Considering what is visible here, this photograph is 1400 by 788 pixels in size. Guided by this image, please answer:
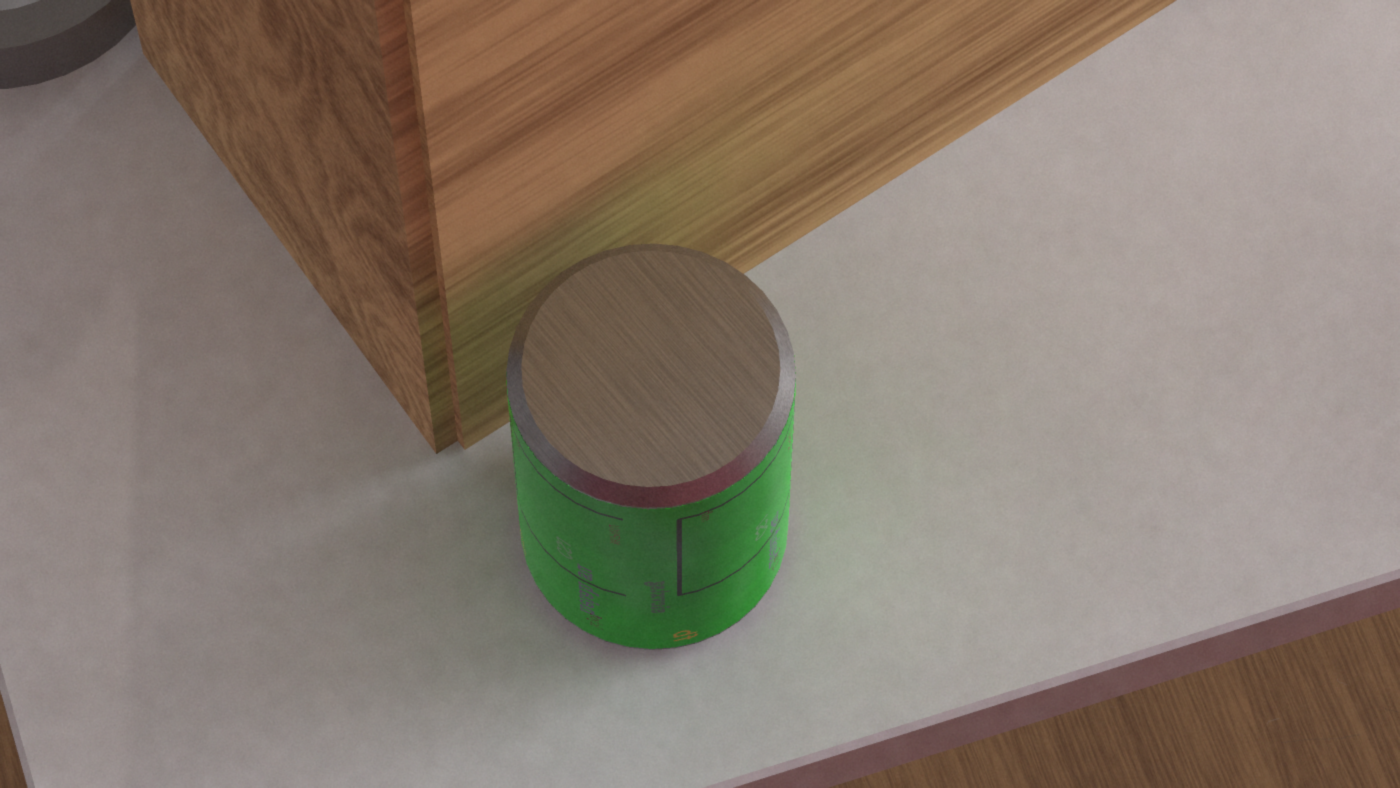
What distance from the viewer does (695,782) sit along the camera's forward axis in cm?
117.7

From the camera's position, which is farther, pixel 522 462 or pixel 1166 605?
pixel 1166 605

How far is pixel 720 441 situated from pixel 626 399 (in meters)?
0.026

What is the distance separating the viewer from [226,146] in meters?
1.234

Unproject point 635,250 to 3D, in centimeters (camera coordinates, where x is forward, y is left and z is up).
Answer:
(112.0, 1.7, 3.7)

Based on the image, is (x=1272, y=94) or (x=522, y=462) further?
(x=1272, y=94)

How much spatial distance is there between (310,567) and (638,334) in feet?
0.475

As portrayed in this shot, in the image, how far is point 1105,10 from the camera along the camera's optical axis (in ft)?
4.089

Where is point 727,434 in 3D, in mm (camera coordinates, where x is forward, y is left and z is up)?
(1099, -7, -10)

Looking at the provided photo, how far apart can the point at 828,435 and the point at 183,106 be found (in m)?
0.212

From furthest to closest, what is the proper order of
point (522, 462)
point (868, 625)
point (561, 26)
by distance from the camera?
point (868, 625), point (522, 462), point (561, 26)

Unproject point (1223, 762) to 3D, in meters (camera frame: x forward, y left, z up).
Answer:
(2.002, -0.241, -0.170)

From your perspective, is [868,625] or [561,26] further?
[868,625]

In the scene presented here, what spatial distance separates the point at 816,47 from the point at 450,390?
141mm

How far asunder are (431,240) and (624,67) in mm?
68

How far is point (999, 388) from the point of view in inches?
48.20

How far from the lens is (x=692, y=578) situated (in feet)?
3.751

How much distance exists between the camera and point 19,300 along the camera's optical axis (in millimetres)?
1235

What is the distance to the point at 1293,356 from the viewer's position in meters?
1.228

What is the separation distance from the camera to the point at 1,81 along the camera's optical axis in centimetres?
125.8

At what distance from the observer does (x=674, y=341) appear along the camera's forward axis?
3.638 ft

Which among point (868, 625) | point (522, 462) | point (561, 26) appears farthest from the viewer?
point (868, 625)
